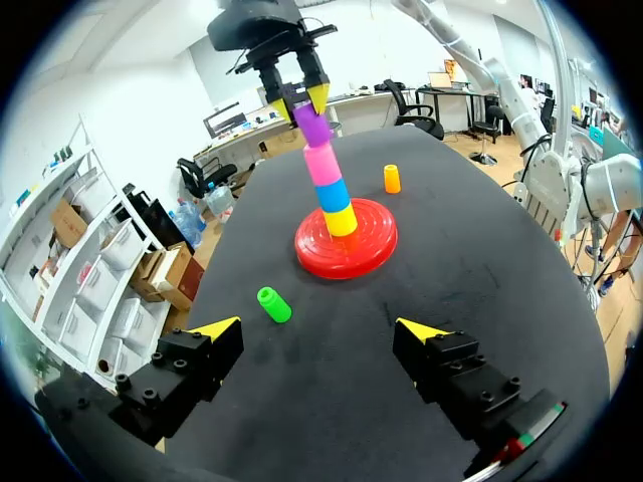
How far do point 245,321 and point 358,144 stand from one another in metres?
0.76

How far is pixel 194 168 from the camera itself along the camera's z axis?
6.375 ft

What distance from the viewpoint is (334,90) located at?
2.48 m

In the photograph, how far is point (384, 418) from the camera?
6.27 inches

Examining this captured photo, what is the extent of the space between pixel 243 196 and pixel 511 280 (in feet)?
2.61

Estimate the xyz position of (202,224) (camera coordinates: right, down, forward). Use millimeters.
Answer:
(-1564, -267, 2231)

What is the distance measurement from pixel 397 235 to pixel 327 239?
0.12m

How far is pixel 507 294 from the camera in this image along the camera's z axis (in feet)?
0.67

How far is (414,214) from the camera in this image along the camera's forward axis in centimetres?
37.7

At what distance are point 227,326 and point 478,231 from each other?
0.38m

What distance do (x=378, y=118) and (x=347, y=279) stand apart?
3.03m

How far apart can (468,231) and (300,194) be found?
432mm

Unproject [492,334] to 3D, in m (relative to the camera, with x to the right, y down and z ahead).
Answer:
(0.192, 0.105, 0.180)

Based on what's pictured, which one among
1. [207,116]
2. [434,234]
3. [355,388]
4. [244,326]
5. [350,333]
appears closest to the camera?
[355,388]

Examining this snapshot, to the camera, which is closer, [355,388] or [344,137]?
[355,388]

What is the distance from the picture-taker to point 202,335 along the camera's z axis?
0.07 meters

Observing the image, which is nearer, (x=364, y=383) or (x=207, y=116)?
(x=364, y=383)

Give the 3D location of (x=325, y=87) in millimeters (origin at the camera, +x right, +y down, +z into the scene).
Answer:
(-6, -170, 181)

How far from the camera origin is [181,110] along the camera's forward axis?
6.713 feet

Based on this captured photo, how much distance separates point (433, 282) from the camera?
263 millimetres

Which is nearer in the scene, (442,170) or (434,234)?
(434,234)

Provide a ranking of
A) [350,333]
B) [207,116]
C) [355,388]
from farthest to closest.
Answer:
[207,116], [350,333], [355,388]

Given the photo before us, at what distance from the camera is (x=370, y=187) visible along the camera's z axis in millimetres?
495
